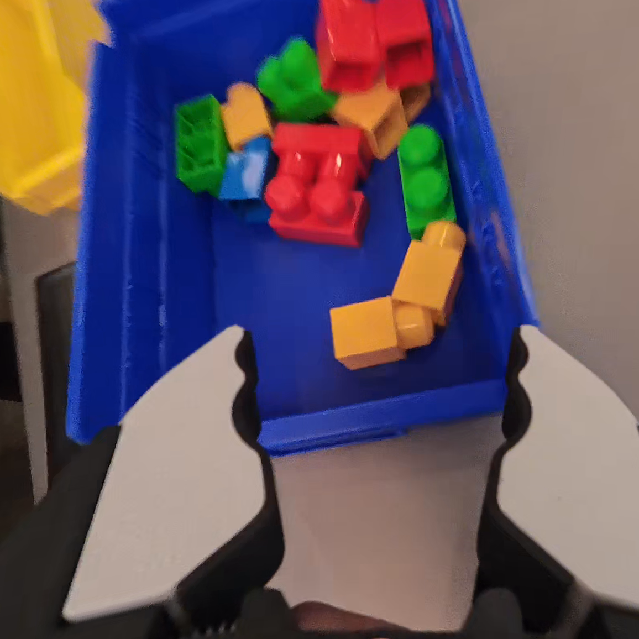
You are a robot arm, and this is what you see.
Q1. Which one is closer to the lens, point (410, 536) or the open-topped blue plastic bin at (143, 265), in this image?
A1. point (410, 536)

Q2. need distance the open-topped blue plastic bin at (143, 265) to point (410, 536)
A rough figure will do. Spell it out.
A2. twenty-three centimetres

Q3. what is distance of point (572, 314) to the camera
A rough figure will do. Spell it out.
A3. twenty-five centimetres

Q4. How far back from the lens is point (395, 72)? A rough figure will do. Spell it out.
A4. thirty centimetres

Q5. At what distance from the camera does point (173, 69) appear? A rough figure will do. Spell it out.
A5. thirty-six centimetres

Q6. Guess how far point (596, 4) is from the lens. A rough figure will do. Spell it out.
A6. thirty-one centimetres

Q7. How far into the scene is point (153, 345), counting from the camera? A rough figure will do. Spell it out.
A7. twenty-eight centimetres

